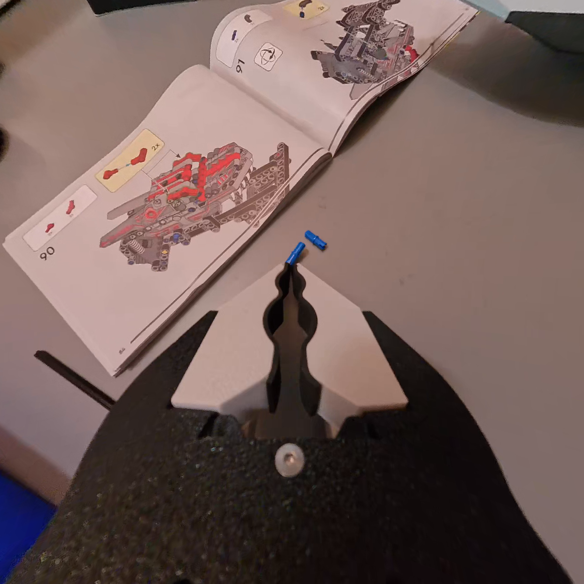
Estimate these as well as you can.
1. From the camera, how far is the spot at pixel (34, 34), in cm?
22 centimeters
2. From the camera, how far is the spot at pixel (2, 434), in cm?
14 centimeters
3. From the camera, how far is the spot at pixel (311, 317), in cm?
10 centimeters
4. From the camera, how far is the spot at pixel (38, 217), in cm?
17 centimeters
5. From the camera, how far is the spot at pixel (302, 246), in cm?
15 centimeters
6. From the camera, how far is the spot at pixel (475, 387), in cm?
13 centimeters
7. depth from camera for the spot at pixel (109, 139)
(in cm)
18 centimeters
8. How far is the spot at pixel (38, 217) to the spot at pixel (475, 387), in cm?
30 centimeters
